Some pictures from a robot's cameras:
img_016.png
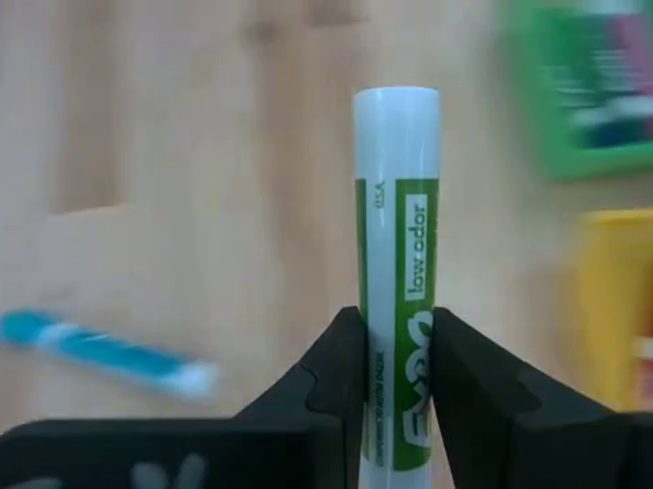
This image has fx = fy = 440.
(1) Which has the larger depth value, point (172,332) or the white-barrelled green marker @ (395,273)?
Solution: point (172,332)
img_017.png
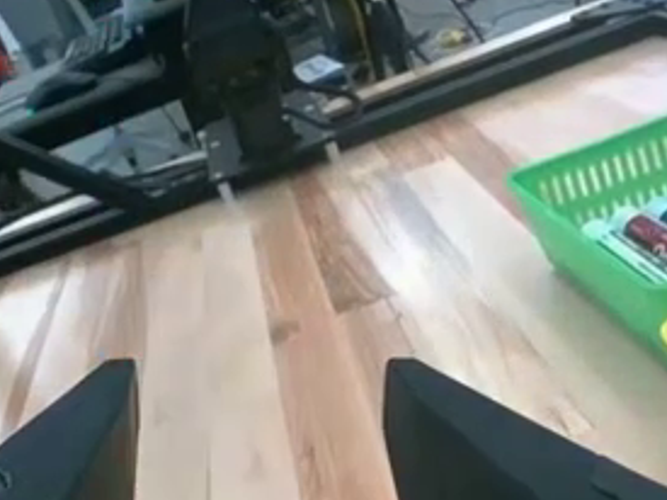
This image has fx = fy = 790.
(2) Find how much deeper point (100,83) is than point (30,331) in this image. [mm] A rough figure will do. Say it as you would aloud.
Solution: five hundred forty-one millimetres
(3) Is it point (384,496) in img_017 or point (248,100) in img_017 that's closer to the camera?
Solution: point (384,496) in img_017
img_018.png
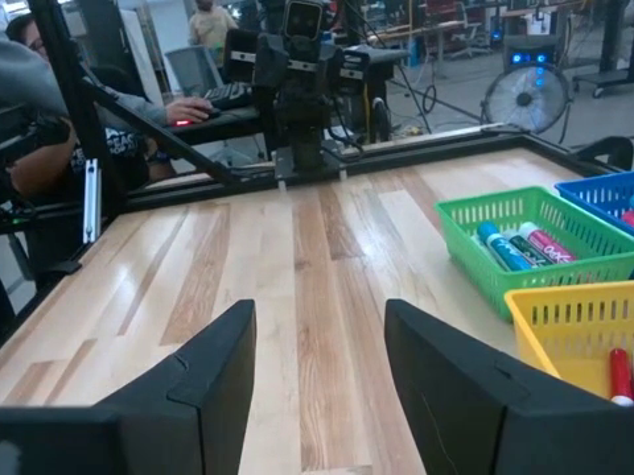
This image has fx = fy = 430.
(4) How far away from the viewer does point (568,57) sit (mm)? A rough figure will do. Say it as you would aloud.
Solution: four thousand one hundred thirty-five millimetres
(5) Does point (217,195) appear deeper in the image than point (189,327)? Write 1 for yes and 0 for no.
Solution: 1
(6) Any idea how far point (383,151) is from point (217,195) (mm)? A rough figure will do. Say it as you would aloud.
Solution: three hundred fifteen millimetres
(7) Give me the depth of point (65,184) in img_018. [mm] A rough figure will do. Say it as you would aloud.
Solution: seven hundred eighty-two millimetres
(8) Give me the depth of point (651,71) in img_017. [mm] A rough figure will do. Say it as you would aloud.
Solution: six hundred ninety-nine millimetres
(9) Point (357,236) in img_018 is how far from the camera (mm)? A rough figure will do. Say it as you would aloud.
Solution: five hundred forty-three millimetres
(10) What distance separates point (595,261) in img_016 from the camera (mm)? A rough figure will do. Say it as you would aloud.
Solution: two hundred twenty-nine millimetres
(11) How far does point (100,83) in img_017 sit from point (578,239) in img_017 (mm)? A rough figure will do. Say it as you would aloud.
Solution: nine hundred twenty-one millimetres
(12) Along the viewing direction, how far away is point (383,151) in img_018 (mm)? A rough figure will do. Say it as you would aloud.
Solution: eight hundred three millimetres
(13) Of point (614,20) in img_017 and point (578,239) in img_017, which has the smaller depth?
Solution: point (578,239) in img_017
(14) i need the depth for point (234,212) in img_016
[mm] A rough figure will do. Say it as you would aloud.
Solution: two hundred sixty-eight millimetres
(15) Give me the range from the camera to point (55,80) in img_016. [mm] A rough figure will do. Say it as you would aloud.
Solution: three hundred six millimetres
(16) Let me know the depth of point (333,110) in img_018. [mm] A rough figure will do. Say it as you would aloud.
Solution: seven hundred twenty-five millimetres
